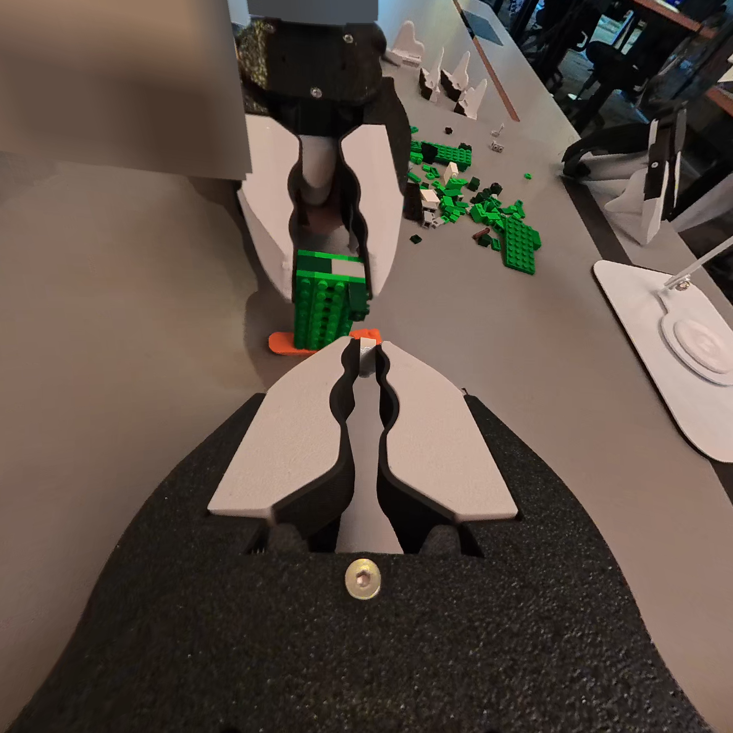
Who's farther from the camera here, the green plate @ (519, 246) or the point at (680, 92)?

Probably the point at (680, 92).

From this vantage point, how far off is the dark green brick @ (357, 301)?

That's 14.1 centimetres.

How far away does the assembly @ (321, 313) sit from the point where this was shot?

16.2 centimetres.

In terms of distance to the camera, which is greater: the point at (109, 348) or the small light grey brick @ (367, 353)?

Looks like the point at (109, 348).

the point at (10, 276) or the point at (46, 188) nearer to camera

The closer one is the point at (10, 276).

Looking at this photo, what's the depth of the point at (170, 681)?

It's 3.9 centimetres away.

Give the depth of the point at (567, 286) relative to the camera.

Roughly 31.7 centimetres from the viewpoint.

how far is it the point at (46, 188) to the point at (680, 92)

Close to 425.6 centimetres.

